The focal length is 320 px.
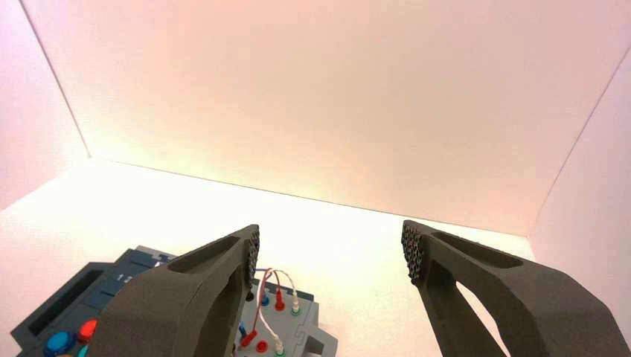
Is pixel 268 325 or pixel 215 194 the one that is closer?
pixel 268 325

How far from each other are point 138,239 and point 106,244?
6.0cm

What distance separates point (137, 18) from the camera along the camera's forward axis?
24.44 inches

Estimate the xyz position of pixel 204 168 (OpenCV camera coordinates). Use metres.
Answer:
(-0.264, -0.029, 0.785)

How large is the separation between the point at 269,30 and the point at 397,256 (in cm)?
47.7

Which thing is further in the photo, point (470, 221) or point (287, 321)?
point (470, 221)

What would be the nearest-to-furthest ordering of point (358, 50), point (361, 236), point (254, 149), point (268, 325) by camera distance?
1. point (268, 325)
2. point (358, 50)
3. point (361, 236)
4. point (254, 149)

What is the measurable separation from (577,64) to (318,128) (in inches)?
16.58

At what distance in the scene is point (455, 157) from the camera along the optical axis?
58.9 cm

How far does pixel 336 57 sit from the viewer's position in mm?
555

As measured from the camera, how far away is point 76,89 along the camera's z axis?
0.767 meters

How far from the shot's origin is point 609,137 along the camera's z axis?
1.484ft

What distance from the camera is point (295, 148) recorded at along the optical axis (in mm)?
679

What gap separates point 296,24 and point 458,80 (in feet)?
0.949

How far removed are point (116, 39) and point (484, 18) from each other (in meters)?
0.696

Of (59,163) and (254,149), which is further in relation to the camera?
(59,163)

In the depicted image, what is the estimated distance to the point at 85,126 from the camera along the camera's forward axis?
82.6 centimetres

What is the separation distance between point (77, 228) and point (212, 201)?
10.86 inches

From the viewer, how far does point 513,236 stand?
2.099ft

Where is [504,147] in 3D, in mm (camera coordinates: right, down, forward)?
(342, -58, 556)

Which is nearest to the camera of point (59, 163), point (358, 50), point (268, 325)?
point (268, 325)

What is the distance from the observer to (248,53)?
59.4 cm

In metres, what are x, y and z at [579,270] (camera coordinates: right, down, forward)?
(0.406, 0.136, 0.474)
